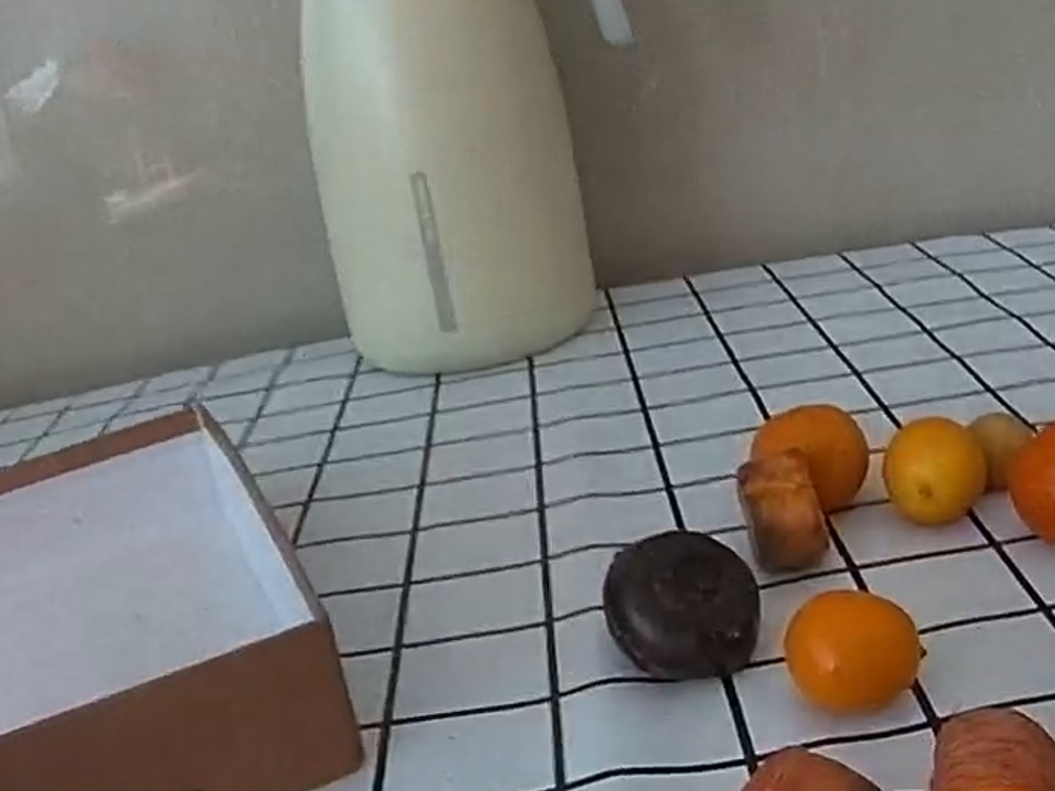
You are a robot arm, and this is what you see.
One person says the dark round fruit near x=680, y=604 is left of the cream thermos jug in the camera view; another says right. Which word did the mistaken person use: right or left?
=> left
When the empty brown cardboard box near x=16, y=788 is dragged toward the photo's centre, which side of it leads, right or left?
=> right
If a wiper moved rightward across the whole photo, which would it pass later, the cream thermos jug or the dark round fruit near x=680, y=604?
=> the dark round fruit
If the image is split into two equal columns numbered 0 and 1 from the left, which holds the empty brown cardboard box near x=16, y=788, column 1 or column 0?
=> column 0
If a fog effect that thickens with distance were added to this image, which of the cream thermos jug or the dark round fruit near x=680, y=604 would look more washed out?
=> the cream thermos jug
